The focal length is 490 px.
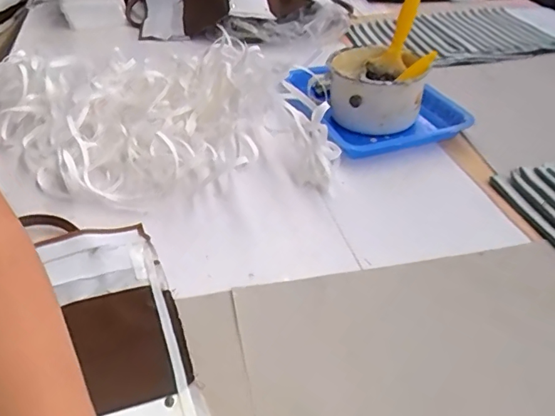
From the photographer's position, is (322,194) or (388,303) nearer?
(388,303)

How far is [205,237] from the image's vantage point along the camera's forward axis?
1.891 feet

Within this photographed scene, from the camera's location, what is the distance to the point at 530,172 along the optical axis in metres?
0.628

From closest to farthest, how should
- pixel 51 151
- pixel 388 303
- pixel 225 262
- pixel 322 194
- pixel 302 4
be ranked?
pixel 388 303 < pixel 225 262 < pixel 322 194 < pixel 51 151 < pixel 302 4

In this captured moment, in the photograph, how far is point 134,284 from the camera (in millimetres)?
491

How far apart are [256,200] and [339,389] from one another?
277 millimetres

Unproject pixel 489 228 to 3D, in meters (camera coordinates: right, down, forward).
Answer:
(0.256, 0.025, 0.594)

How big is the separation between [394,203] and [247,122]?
9.51 inches

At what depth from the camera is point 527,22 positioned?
101.2 cm

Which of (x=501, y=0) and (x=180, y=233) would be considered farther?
(x=501, y=0)

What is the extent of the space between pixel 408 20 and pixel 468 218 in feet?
1.308

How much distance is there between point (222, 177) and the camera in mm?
653

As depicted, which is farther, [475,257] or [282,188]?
[282,188]

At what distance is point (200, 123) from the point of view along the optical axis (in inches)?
27.80

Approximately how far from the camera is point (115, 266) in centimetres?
51.2

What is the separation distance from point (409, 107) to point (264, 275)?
34.2 centimetres

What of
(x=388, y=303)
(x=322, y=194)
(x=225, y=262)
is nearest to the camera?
(x=388, y=303)

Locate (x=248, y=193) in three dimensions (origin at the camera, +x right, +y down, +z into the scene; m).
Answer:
(-0.037, -0.018, 0.635)

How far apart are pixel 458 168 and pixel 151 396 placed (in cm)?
48.1

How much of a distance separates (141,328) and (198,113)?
1.193ft

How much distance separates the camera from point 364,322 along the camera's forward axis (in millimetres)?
467

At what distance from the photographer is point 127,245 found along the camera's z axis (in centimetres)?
54.0

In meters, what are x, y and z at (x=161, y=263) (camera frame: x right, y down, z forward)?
(-0.123, 0.059, 0.525)
